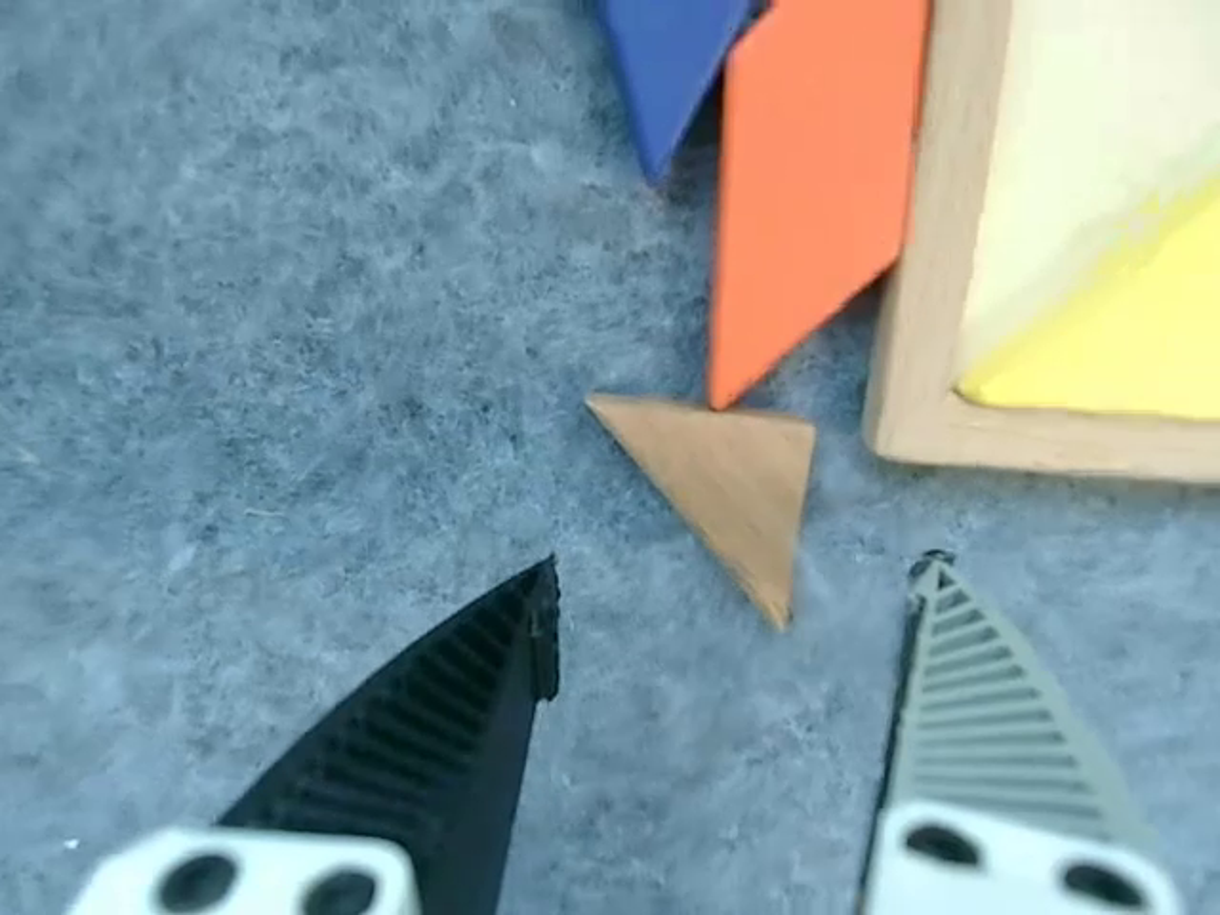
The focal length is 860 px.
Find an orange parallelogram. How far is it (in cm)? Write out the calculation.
Pixel: (824, 75)
Edge pixels: (718, 198), (905, 208)
Apparent span = √((905 − 718)² + (208 − 198)²) = 187 px
Physical span ≈ 2.5 cm
Distance from the camera = focal length × physical span / apparent span = 860 × 2.5 / 187 = 11.5 cm
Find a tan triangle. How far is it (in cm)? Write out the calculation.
Pixel: (731, 467)
Edge pixels: (682, 515), (797, 417)
Apparent span = √((797 − 682)² + (515 − 417)²) = 151 px
Physical span ≈ 2.4 cm
Distance from the camera = focal length × physical span / apparent span = 860 × 2.4 / 151 = 13.7 cm
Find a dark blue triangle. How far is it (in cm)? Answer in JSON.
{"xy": [671, 46], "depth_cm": 10.9}
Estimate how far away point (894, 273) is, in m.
0.120
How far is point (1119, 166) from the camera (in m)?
0.118
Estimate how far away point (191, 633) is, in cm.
15.0
